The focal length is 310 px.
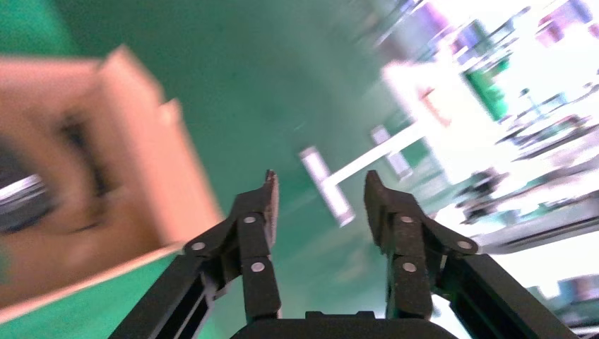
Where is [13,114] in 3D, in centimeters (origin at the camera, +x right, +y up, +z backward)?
(-33.1, 6.8, -35.1)

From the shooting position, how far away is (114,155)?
400mm

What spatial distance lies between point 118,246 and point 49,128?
0.167 m

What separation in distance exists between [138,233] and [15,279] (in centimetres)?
11.7

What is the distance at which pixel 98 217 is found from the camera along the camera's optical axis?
1.200 ft

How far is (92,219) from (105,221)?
0.013 m

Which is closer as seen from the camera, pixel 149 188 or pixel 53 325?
pixel 53 325

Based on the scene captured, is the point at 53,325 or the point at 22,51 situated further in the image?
the point at 22,51

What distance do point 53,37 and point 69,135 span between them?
16.4cm

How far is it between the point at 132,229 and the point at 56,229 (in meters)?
0.075

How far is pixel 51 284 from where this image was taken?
314 mm

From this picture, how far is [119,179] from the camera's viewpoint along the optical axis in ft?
1.305

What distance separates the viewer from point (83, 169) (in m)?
0.376

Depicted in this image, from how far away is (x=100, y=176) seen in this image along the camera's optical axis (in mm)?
385

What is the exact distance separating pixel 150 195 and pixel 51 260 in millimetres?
120

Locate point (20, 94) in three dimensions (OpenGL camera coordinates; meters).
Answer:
(-0.329, 0.092, -0.358)

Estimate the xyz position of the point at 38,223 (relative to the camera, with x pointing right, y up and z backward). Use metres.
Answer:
(-0.282, -0.054, -0.327)

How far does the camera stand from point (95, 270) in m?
0.343

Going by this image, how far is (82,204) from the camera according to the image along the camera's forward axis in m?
0.361

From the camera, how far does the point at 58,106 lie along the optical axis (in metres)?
0.387
